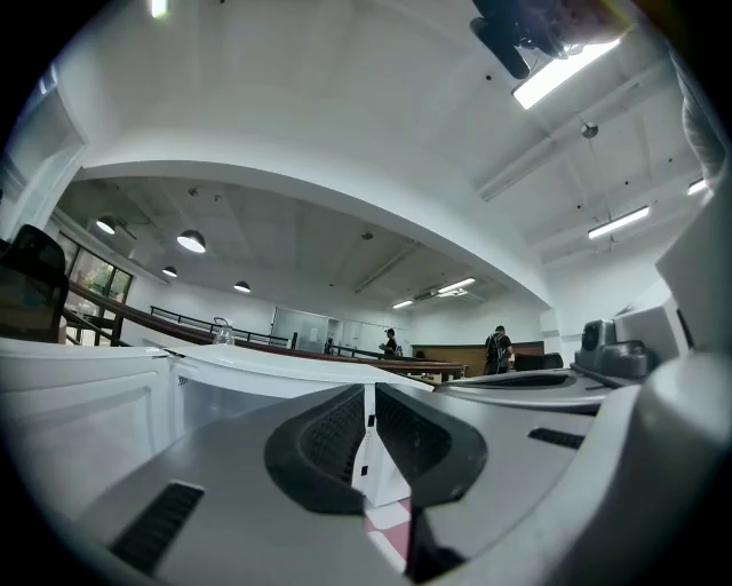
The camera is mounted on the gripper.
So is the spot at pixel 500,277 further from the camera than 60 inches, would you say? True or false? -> true
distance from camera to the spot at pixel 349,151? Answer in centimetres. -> 137.4
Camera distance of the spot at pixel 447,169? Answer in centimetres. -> 199.2
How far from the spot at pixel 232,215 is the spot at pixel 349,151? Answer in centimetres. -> 363.0
